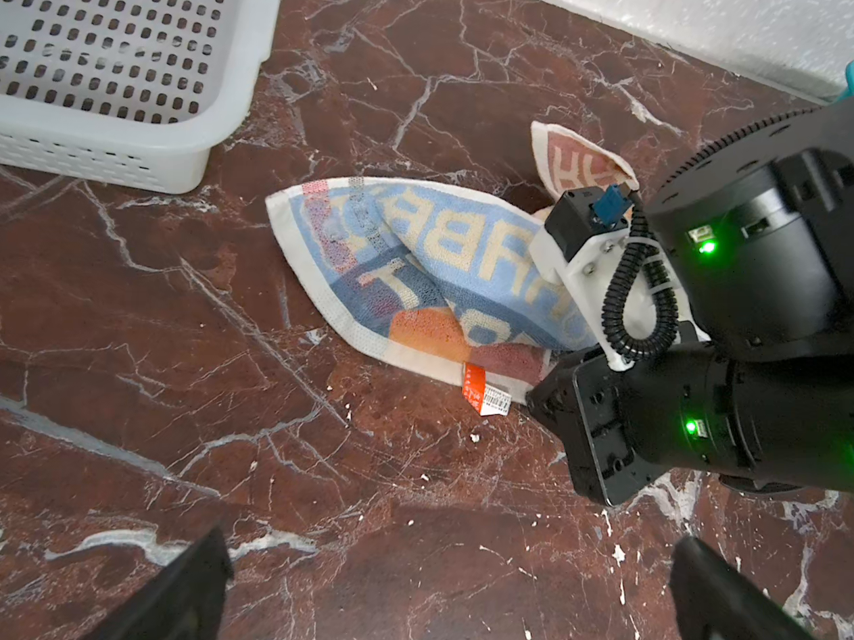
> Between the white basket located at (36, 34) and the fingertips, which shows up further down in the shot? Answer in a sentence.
In the shot, the fingertips appear further down.
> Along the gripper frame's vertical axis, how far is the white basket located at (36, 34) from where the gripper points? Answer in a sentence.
Viewed through the wrist-mounted camera, the white basket is displaced vertically from the gripper's boresight by 102 millimetres up.
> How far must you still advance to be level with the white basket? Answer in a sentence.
Along the tool axis, the white basket sits beyond the tool tip by 271 millimetres.
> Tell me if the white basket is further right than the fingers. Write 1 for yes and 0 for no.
0
